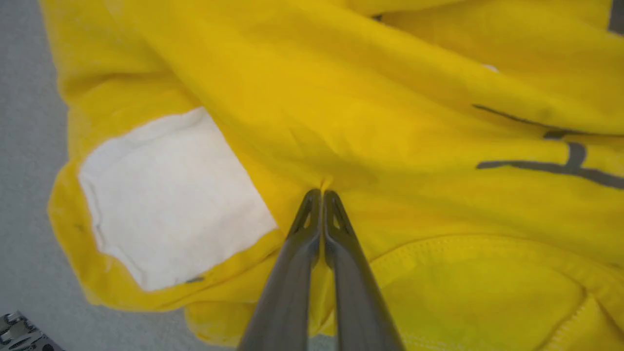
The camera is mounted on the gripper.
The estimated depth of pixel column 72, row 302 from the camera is 11.7 cm.
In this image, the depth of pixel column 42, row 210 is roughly 12.0 cm.
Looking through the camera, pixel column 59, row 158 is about 11.8 cm away.
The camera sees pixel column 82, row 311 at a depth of 11.5 cm.
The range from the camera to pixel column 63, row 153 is 11.8 cm.
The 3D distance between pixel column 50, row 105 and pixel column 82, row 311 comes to 10.9 cm.
